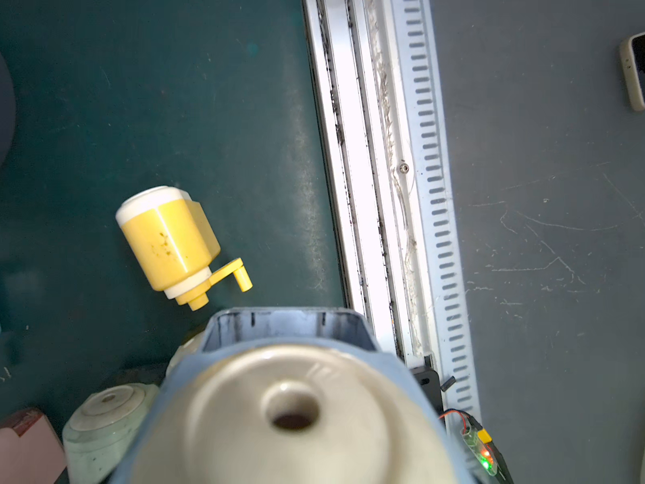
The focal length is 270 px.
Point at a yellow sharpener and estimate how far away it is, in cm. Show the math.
Pixel: (170, 238)
Edge pixels: (152, 188), (206, 292)
Size in pixels = sqrt((206 - 152)**2 + (292 - 188)**2) = 117 px
True size ~ 7.8 cm
Depth = focal length * true size / size in pixels = 270 * 7.8 / 117 = 18.0 cm
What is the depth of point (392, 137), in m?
0.283
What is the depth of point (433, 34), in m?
0.283
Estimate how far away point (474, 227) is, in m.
0.297
